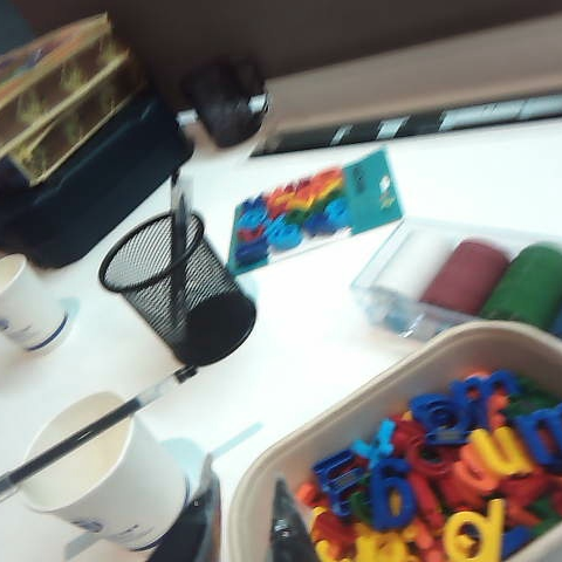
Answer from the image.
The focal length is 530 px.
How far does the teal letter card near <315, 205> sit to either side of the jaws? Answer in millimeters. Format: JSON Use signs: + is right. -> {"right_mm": 23}
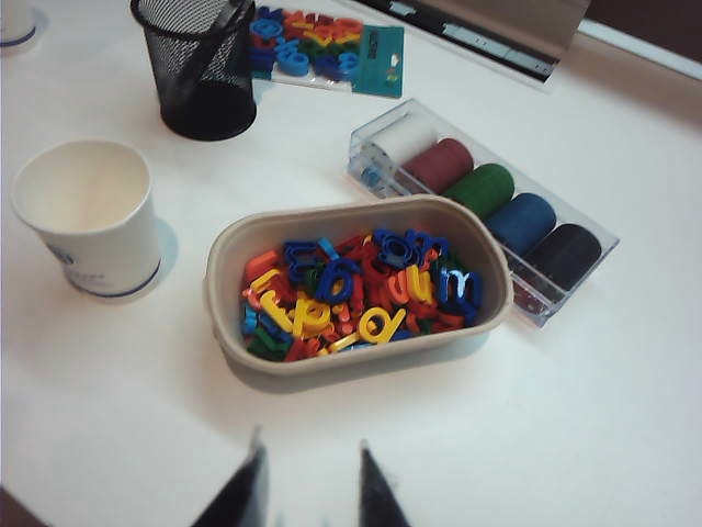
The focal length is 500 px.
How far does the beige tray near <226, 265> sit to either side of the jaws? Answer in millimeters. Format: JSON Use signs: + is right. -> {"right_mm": -79}
